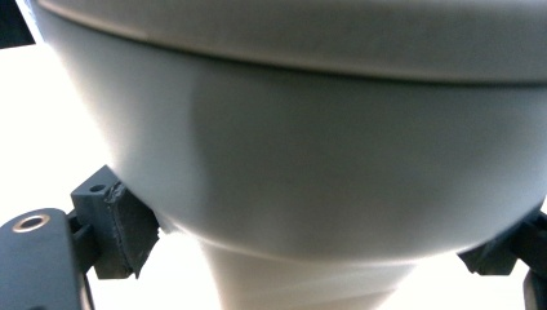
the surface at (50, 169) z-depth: 8 in.
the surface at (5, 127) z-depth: 9 in.
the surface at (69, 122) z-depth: 10 in.
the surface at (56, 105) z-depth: 10 in.
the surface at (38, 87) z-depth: 11 in.
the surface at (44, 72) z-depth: 12 in.
